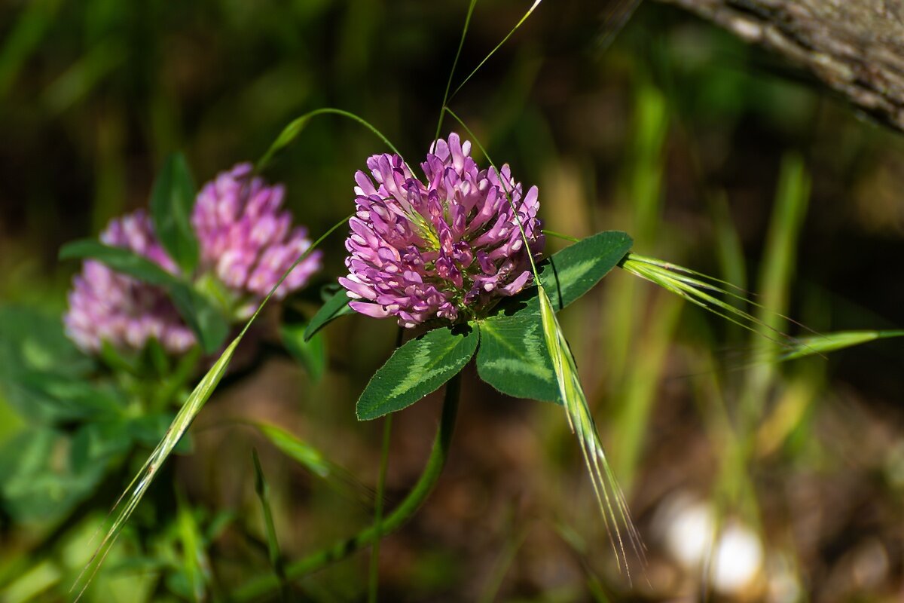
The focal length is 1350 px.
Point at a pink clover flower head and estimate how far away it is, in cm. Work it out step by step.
Location: (438, 238)
Edge pixels: (339, 280), (538, 207)
Apparent span = √((538 - 339)² + (280 - 207)²) = 212 px
Actual span ≈ 2.8 cm
Depth = focal length · actual span / apparent span = 1350 · 2.8 / 212 = 17.8 cm
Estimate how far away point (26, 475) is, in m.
0.26
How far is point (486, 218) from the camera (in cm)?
17.8
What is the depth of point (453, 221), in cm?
17.8
